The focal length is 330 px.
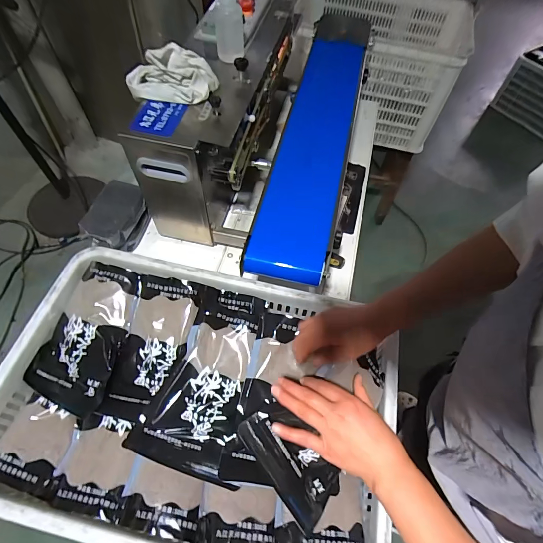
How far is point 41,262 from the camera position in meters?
1.57

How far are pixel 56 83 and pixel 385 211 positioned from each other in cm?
170.2

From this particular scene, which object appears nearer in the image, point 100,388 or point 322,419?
point 322,419

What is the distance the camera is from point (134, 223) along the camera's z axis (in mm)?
730

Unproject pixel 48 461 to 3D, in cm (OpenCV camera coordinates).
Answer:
(-33.5, 28.7, 47.5)

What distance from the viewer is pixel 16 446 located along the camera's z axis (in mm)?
473

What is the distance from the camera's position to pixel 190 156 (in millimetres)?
560

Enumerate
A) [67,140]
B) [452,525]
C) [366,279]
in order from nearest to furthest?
1. [452,525]
2. [366,279]
3. [67,140]

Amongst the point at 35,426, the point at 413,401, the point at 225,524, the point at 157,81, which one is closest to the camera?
the point at 225,524

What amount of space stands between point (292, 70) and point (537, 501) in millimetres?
1407

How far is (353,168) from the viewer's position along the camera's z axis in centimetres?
91.6

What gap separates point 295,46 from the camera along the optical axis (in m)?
1.16

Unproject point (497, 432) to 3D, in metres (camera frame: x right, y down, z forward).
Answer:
(0.160, 0.114, 0.220)

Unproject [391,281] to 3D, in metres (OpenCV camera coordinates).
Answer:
(0.594, 0.055, 1.614)

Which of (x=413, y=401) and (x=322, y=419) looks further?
(x=413, y=401)

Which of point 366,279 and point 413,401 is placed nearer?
point 413,401

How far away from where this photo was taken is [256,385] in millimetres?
481

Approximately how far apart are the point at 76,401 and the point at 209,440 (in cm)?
23.0

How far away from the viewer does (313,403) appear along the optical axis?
376 millimetres

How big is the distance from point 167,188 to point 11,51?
4.629 feet

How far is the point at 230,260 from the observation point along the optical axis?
0.76 metres

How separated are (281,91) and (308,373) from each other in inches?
36.99

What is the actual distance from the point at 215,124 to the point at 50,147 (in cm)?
171.0
